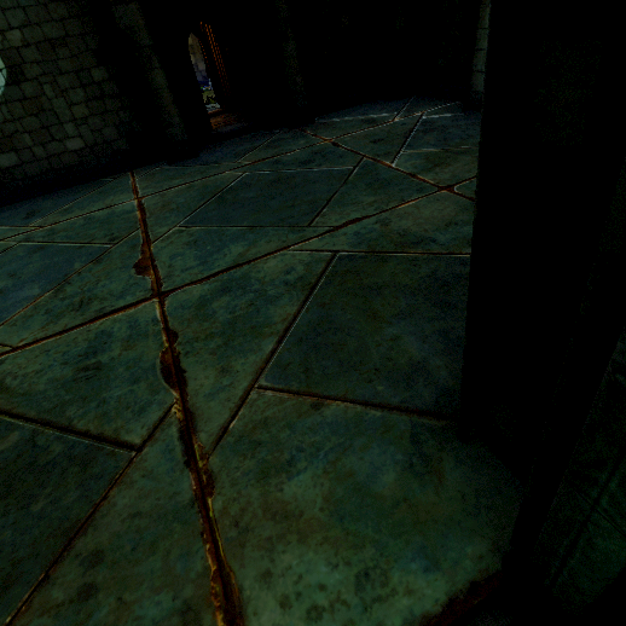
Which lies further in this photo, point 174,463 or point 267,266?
point 267,266

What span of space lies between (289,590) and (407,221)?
13.9ft

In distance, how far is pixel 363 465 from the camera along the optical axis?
2.59m

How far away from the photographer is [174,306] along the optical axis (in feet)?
14.7

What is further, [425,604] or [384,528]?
[384,528]

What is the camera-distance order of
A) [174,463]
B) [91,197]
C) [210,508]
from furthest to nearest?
1. [91,197]
2. [174,463]
3. [210,508]

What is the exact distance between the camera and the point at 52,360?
4.11 m

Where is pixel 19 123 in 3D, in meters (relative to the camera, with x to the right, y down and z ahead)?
(-6.42, -4.17, 8.58)

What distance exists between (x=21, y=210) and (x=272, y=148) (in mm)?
5602

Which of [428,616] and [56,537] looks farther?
[56,537]

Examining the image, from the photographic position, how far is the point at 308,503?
247 centimetres

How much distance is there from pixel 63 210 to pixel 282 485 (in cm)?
792

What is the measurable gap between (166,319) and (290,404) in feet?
6.55

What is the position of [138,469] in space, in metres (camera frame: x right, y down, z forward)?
(-1.26, 1.13, 2.90)

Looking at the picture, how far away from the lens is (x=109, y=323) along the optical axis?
14.6 ft

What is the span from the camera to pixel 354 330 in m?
3.62

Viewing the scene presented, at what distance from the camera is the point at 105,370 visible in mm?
3837

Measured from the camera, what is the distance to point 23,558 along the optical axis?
2.56 meters

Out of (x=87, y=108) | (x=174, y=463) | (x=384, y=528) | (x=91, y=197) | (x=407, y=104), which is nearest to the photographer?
(x=384, y=528)

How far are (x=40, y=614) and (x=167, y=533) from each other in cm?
73

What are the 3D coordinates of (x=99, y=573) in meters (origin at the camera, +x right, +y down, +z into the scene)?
(-1.26, 1.54, 2.40)

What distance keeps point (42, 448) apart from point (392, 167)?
244 inches

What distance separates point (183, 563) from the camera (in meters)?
2.35
